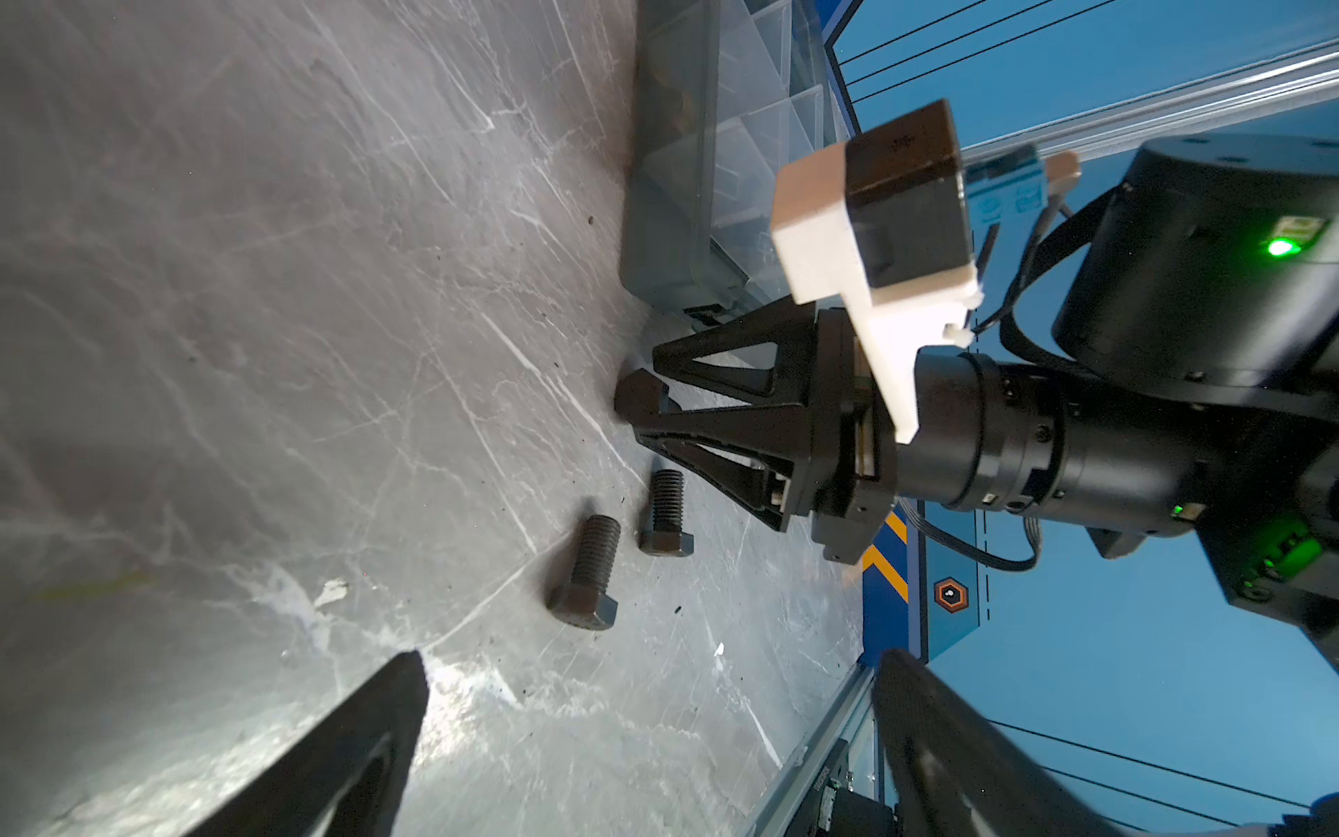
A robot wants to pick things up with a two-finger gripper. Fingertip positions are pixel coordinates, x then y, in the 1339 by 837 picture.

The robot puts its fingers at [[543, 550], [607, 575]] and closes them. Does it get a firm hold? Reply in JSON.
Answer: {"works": true}

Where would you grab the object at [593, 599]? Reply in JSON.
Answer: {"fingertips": [[523, 539], [620, 588]]}

